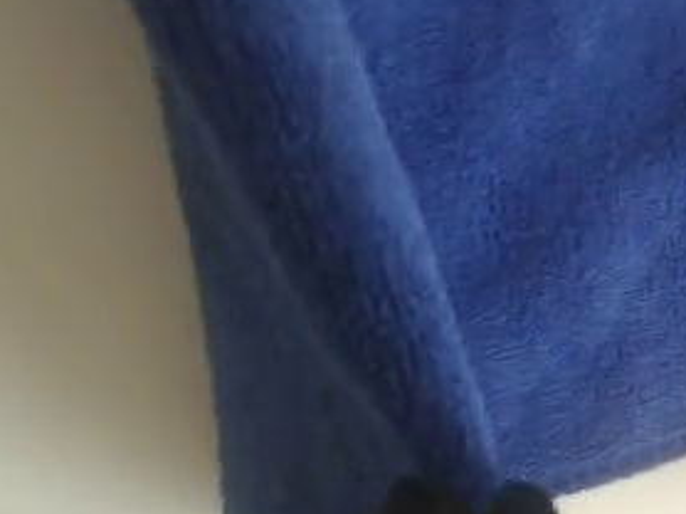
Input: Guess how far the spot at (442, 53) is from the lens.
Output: I'd estimate 19.9 cm.
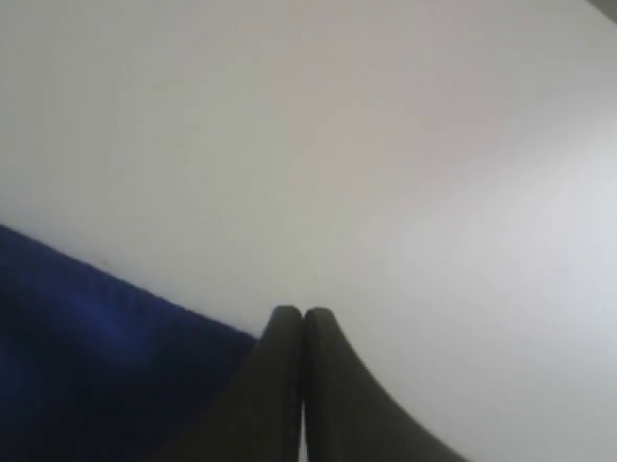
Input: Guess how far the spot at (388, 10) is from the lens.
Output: I'd estimate 17.0 cm.
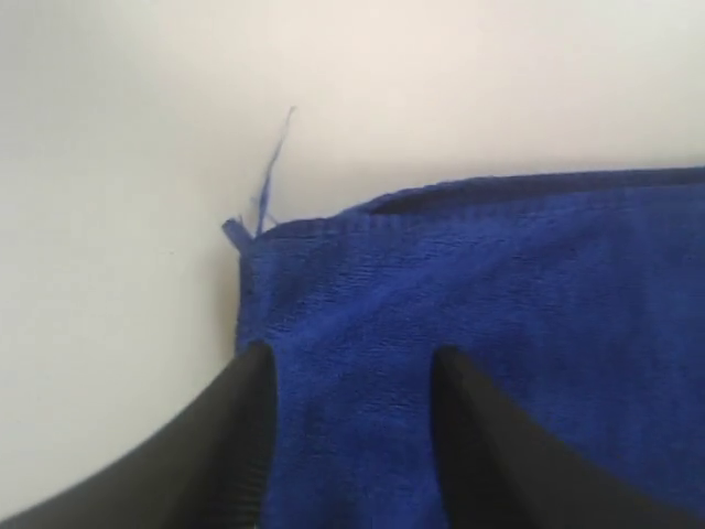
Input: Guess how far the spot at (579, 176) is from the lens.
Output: I'd estimate 18.9 cm.
